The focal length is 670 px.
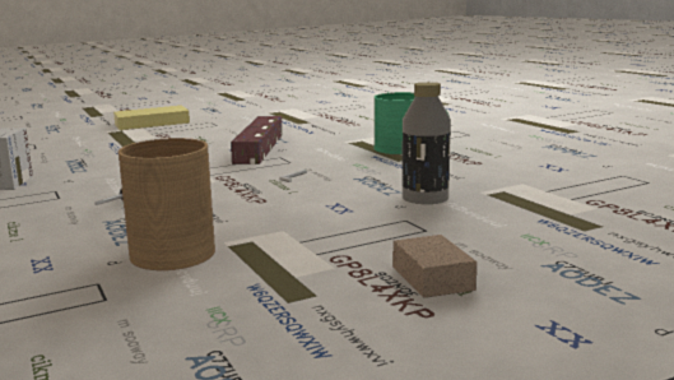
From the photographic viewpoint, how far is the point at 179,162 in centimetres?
58.9

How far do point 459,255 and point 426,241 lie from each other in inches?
1.57

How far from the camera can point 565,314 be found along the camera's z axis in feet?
1.747

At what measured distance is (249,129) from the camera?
1049 mm

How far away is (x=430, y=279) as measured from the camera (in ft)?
1.820

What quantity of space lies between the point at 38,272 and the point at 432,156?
43.7 centimetres

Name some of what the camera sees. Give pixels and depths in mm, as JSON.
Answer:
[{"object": "box", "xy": [150, 117], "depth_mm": 1255}, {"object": "mug", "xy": [167, 203], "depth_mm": 595}]

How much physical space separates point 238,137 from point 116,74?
4.183ft

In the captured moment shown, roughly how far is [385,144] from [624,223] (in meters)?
0.388

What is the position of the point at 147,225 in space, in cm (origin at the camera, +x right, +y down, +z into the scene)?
(-17.4, 3.2, 60.1)

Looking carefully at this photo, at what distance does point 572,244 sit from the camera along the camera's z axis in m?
0.669

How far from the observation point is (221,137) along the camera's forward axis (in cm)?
116.3

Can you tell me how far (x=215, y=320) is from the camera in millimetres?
521

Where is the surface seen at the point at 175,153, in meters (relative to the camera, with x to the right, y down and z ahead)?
(-0.164, -0.037, 0.664)

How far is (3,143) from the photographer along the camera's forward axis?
0.852 m
